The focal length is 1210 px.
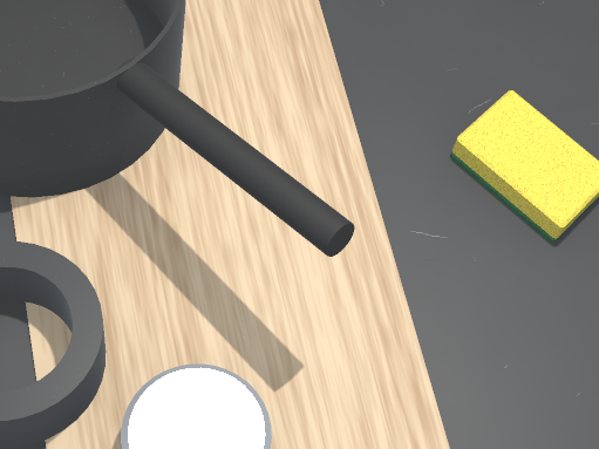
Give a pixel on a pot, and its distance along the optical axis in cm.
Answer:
(47,45), 84.0 cm

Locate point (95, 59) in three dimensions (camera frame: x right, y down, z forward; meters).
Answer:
(-0.139, -0.113, 0.839)

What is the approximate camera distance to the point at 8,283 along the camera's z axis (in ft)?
2.398

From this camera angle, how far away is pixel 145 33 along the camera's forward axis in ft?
2.801

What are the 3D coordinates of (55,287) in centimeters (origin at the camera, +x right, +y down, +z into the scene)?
(-14.1, 3.7, 71.4)

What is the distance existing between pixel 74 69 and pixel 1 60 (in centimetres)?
4.8

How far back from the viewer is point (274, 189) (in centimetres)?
65.3

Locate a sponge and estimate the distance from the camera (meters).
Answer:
(531, 165), 0.813 meters

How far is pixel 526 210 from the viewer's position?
0.811 meters

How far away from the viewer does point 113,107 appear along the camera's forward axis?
0.729 m

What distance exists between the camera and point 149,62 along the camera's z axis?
0.722m

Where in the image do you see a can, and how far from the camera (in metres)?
(196, 435), 0.690 metres

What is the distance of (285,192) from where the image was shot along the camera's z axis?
0.651m

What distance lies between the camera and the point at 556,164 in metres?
0.815
